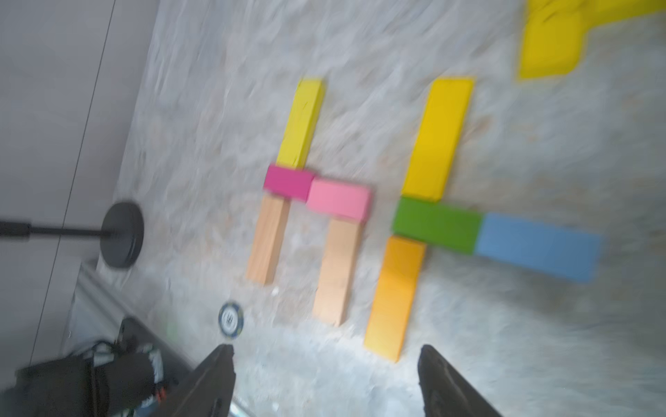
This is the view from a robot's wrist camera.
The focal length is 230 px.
**Question:** distance camera the spot at pixel (49,63)
(A) 39.7 centimeters
(B) 12.0 centimeters
(C) 17.9 centimeters
(D) 26.7 centimeters
**Answer:** A

**Question:** Is the spot at pixel (55,46) less than 95 centimeters away from where the picture was taken?
(A) Yes
(B) No
**Answer:** A

**Question:** What is the direct line distance between the spot at pixel (137,109) and the spot at pixel (165,122)?
(A) 6.5 centimeters
(B) 10.8 centimeters
**Answer:** B

**Question:** In three-dimensional space, how far apart are the spot at pixel (55,46) and the building blocks at (338,198)?
(A) 29.2 centimeters
(B) 56.6 centimeters
**Answer:** B

